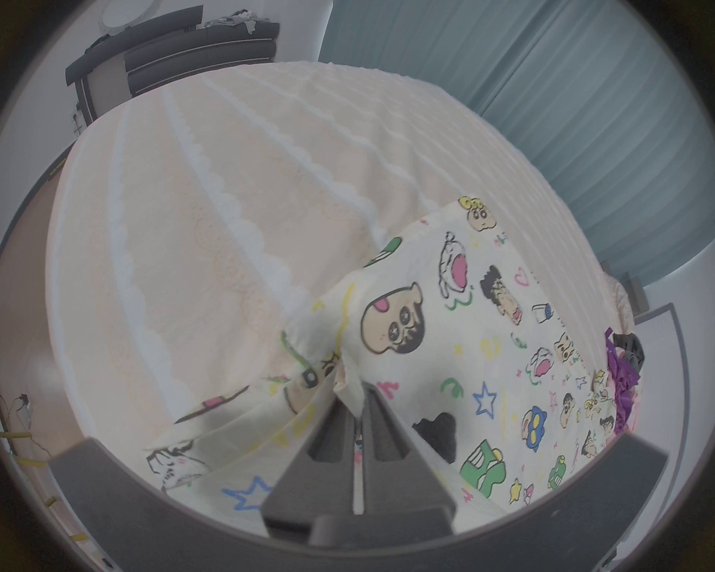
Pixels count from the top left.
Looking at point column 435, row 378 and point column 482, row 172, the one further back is point column 482, row 172.
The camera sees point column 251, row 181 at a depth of 12.0 cm.
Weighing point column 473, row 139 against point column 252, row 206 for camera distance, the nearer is point column 252, row 206.
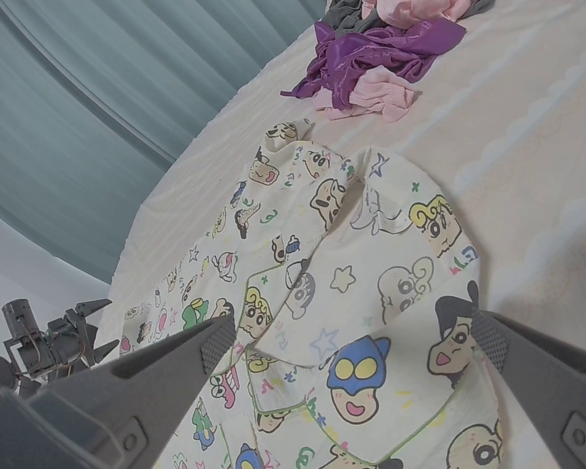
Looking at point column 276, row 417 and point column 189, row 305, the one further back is point column 189, row 305.
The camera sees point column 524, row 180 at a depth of 11.8 cm.
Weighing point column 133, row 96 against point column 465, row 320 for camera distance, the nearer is point column 465, row 320.
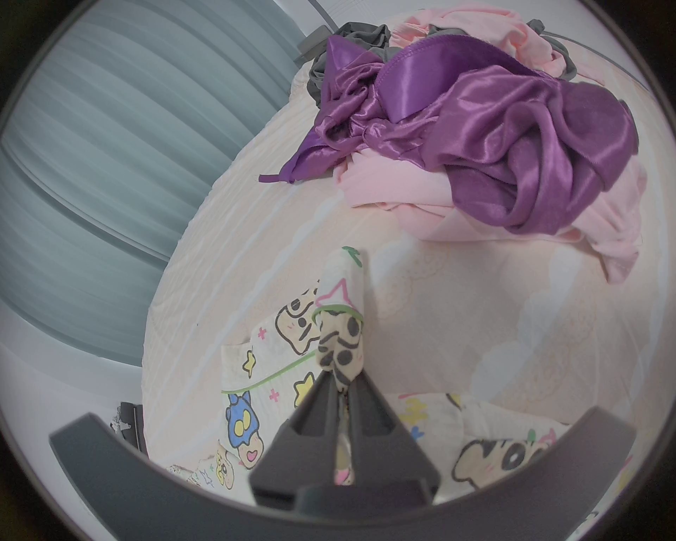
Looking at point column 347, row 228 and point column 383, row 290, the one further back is point column 347, row 228.
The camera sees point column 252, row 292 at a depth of 16.4 cm.
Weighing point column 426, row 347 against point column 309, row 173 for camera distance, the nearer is point column 426, row 347.
